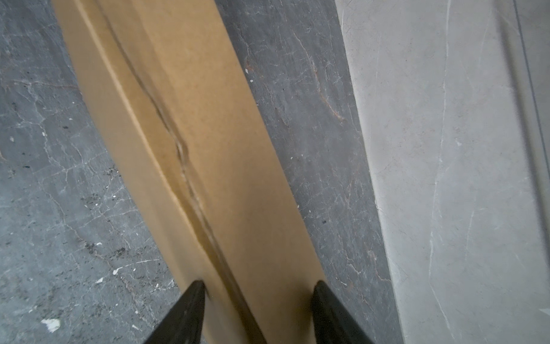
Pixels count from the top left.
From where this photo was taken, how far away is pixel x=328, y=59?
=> Approximately 16.5 inches.
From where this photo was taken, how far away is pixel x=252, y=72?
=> Approximately 11.8 inches.
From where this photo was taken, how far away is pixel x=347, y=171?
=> Approximately 16.2 inches.
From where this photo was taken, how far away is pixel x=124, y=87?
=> Approximately 2.5 inches.
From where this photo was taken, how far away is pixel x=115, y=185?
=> Approximately 7.3 inches.
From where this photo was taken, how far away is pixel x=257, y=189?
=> Approximately 3.4 inches.
